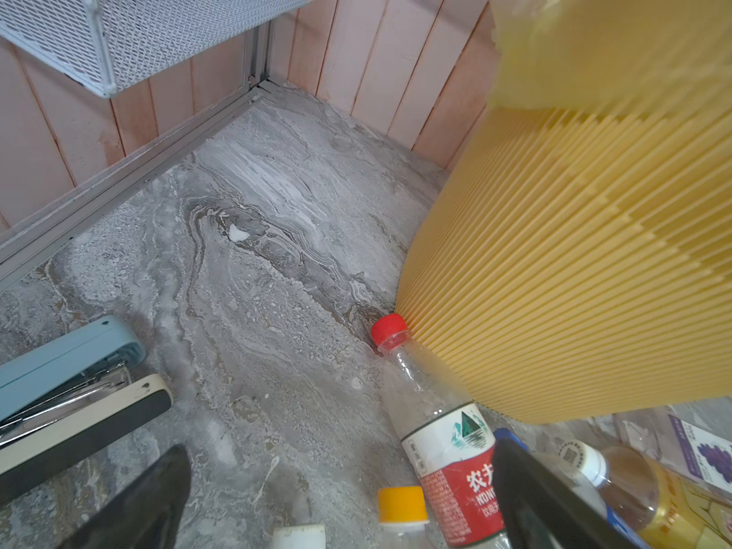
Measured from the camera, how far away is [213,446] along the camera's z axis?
0.204 meters

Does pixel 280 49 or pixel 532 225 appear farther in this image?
pixel 280 49

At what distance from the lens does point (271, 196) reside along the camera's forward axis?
1.143ft

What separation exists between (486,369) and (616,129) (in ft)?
0.584

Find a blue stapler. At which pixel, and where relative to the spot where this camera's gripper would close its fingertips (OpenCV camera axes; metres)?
(19, 395), offset (-0.184, 0.009, 0.062)

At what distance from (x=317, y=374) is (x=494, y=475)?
184 millimetres

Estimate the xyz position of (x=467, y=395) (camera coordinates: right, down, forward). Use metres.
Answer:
(0.074, 0.084, 0.232)

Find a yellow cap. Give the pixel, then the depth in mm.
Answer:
(403, 503), 191 mm

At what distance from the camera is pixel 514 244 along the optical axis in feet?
0.599

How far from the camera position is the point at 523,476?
81mm

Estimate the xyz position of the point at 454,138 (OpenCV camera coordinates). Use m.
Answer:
(0.140, -0.205, 0.521)

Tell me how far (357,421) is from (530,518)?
186mm

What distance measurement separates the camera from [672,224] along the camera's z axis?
13.6 centimetres

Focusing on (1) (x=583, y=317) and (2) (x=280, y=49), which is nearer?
(1) (x=583, y=317)

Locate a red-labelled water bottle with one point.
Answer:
[458, 465]

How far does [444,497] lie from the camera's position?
0.660 ft

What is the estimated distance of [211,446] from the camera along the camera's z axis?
0.203 meters

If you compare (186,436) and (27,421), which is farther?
(186,436)

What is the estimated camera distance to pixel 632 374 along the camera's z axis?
0.206m

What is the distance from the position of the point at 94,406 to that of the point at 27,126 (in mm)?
253
